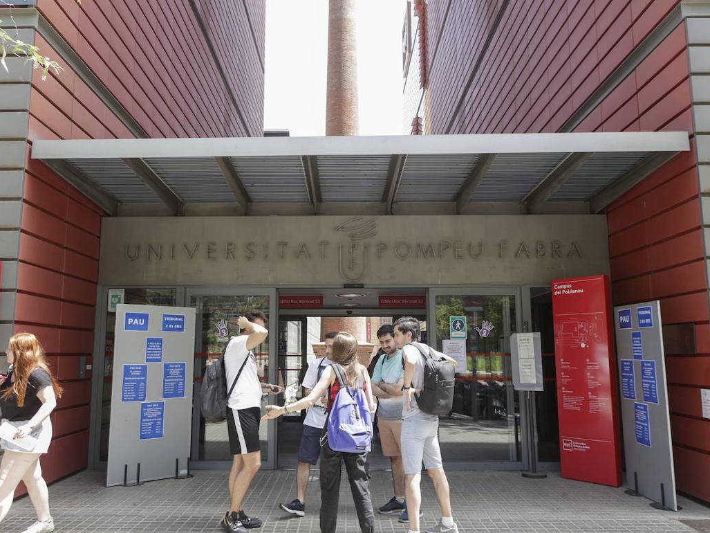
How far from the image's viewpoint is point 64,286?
6656 mm

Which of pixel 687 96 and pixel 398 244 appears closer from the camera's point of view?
pixel 687 96

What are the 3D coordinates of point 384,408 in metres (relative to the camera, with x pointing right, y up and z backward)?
(0.28, -1.35, -5.60)

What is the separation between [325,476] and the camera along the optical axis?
405 centimetres

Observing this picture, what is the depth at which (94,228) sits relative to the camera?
296 inches

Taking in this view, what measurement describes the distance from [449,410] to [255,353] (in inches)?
139

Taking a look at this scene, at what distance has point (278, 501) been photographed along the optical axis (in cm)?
579

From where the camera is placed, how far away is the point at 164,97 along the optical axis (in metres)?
9.91

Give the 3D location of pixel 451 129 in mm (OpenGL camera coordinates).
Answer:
(2896, 4093, -17666)

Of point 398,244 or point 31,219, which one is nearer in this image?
point 31,219

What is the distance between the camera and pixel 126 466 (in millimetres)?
6413

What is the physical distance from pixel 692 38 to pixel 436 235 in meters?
3.48

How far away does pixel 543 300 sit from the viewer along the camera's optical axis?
7.95 meters

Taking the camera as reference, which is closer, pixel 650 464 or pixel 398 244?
pixel 650 464

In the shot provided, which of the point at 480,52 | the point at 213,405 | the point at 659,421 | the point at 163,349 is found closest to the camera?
the point at 213,405

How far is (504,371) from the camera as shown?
7629 mm

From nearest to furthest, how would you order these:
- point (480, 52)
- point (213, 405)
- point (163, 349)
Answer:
1. point (213, 405)
2. point (163, 349)
3. point (480, 52)

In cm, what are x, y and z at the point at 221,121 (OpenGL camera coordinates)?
(-335, 364, -1462)

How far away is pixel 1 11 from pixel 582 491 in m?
7.93

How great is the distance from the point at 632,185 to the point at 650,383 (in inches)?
93.0

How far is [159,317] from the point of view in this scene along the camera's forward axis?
22.5 feet

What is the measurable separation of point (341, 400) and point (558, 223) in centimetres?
484

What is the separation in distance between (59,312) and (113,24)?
3.95 m
